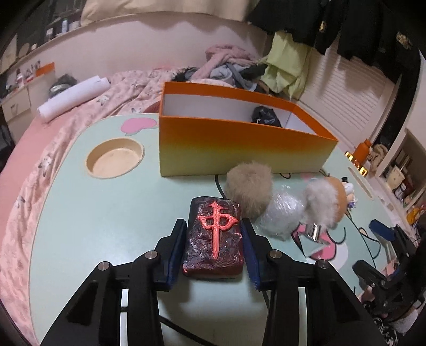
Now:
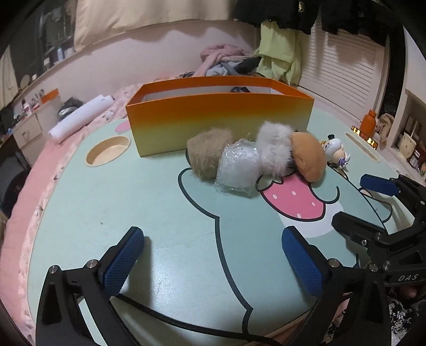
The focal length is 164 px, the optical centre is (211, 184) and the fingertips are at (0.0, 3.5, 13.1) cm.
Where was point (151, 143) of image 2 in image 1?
[179, 163]
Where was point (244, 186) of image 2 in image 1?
[284, 233]
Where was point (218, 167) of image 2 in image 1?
[263, 213]
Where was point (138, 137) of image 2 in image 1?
[166, 155]
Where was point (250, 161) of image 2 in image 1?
[298, 214]
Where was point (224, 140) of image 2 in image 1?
[268, 183]
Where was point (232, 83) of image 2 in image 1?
[256, 100]
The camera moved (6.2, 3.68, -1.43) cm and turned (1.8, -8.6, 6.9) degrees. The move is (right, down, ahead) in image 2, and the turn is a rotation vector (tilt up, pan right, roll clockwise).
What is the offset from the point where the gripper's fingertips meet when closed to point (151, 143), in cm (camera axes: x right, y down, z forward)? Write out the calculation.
Match in image 1: (179, 163)
Lens distortion: too large to triangulate
Estimated depth ≈ 18.2 cm
Right of the camera ≈ -7.1 cm
Down from the camera ≈ -4.9 cm
From the fingertips = (right, down, depth) − fingertips = (-7.1, -4.9, 18.2) − (0.0, 3.5, 13.1) = (-7.1, -8.4, 5.1) cm
Between the fingers? no
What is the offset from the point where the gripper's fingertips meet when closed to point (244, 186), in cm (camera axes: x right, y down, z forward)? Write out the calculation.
Match in image 1: (284, 233)
Lens distortion: too large to triangulate
Estimated depth ≈ 14.3 cm
Right of the camera = (x − centre x) × depth / focal length = (244 − 211) × 14.3 / 164 = 2.9 cm
Down from the camera = (y − centre y) × depth / focal length = (186 − 184) × 14.3 / 164 = 0.2 cm
From the fingertips = (right, down, depth) − fingertips = (2.9, 0.2, 14.3) − (0.0, 3.5, 13.1) = (2.9, -3.3, 1.2) cm
Between the fingers? no
